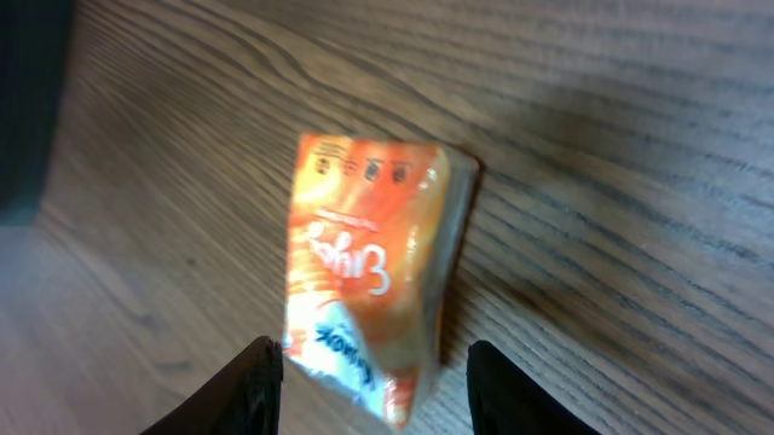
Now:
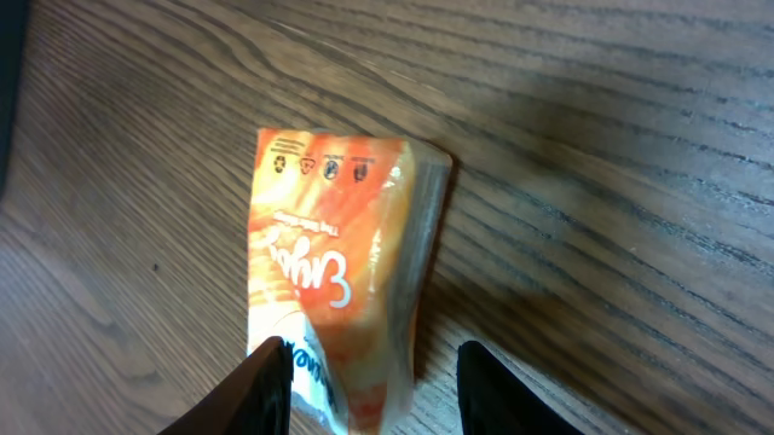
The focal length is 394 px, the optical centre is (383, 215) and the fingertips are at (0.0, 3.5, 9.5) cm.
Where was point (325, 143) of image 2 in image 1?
[366, 147]
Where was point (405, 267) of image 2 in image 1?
[436, 261]
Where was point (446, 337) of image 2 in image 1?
[470, 327]
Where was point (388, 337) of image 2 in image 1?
[421, 322]
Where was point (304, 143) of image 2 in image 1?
[345, 147]
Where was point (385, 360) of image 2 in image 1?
[418, 343]
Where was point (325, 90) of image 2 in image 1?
[359, 98]
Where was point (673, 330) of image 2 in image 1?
[680, 320]
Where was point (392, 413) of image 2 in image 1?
[422, 394]
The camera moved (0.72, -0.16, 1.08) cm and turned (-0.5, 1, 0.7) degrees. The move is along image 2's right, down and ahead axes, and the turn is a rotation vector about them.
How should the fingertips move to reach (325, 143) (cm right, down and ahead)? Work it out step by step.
In image 1: (366, 147)
Lens distortion: small
Without the rotation = (366, 147) rotated by (0.5, -1, -0.7) degrees = (358, 144)
Parallax in x = 358 − 325 = 33 px
Pixels from centre = 358 − 383 = -25 px
Depth = (focal length × move right − pixels from centre × move ahead) / parallax = (394 × 0.72 − (-25) × 1.08) / 33 = (283.68 − (-27)) / 33 = 310.68 / 33 = 9.4 cm
Right of the camera = (x − centre x) × depth / focal length = (325 − 383) × 9.4 / 394 = -1.4 cm
Down from the camera = (y − centre y) × depth / focal length = (143 − 215) × 9.4 / 394 = -1.7 cm
Offset = (right, down, depth) − fingertips = (-1.4, -1.7, 9.4) − (0.0, 3.5, 9.5) = (-1.4, -5.2, -0.1) cm
Would closing now pinch that exact spot? no
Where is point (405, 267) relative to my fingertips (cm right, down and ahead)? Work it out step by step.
In image 1: (436, 261)
Lens distortion: small
Without the rotation = (436, 261) rotated by (0.5, -1, -0.7) degrees = (430, 257)
Parallax in x = 430 − 405 = 25 px
Pixels from centre = 430 − 383 = 47 px
Depth = (focal length × move right − pixels from centre × move ahead) / parallax = (394 × 0.72 − 47 × 1.08) / 25 = (283.68 − 50.76) / 25 = 232.92 / 25 = 9.3 cm
Right of the camera = (x − centre x) × depth / focal length = (405 − 383) × 9.3 / 394 = 0.5 cm
Down from the camera = (y − centre y) × depth / focal length = (267 − 215) × 9.3 / 394 = 1.2 cm
Offset = (right, down, depth) − fingertips = (0.5, 1.2, 9.3) − (0.0, 3.5, 9.5) = (0.5, -2.3, -0.2) cm
Would closing now pinch that exact spot? no
